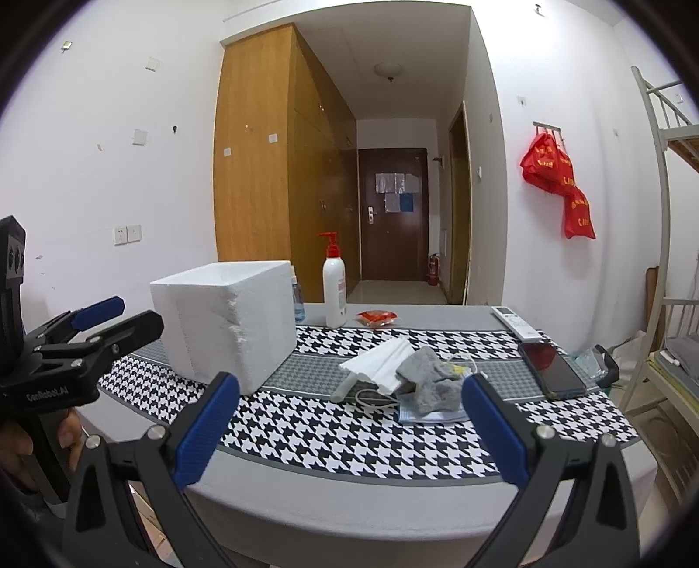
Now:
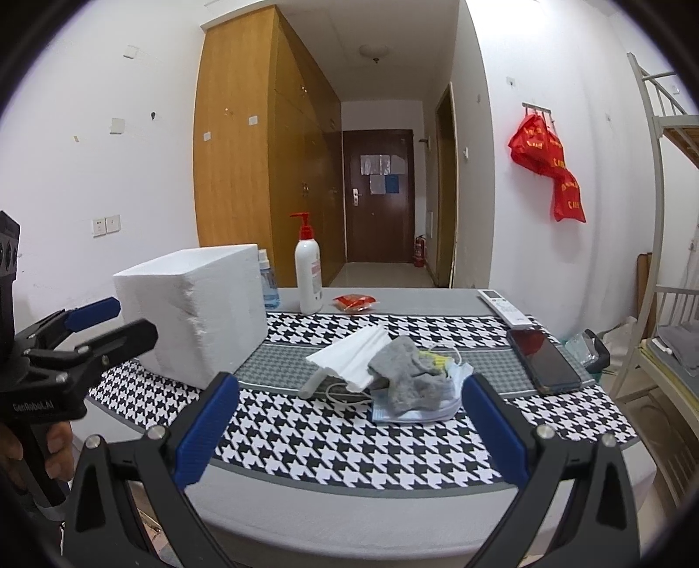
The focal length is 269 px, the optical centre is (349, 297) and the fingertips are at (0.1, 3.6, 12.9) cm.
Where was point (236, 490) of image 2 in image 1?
[276, 483]
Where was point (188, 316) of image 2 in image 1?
[230, 325]
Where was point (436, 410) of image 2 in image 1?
[456, 411]
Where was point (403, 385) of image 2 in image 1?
[427, 389]
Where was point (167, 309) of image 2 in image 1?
[209, 317]
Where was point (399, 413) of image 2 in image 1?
[423, 413]
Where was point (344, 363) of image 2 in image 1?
[375, 369]
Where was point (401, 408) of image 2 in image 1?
[425, 410]
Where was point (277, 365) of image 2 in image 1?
[308, 373]
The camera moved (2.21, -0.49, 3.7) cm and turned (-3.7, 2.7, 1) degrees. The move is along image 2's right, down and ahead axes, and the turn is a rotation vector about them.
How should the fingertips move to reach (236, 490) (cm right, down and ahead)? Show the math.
Same point in image 1: (276, 483)
Lens distortion: too large to triangulate
Estimated depth: about 17.5 cm
Right of the camera: about -10.1 cm
Down from the camera: about 17.1 cm
Offset = (right, down, depth) - fingertips = (-10.1, 17.1, 17.5) - (0.1, 3.6, 12.9) = (-10.2, 13.5, 4.6) cm
Is that point where the fingertips would close? no
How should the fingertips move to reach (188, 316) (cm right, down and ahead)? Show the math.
Same point in image 1: (230, 325)
Lens distortion: too large to triangulate
Estimated depth: about 26.6 cm
Right of the camera: about -18.5 cm
Down from the camera: about 2.2 cm
Offset = (right, down, depth) - fingertips = (-18.5, 2.2, 26.6) - (0.1, 3.6, 12.9) = (-18.6, -1.4, 13.7) cm
Is that point where the fingertips would close? no
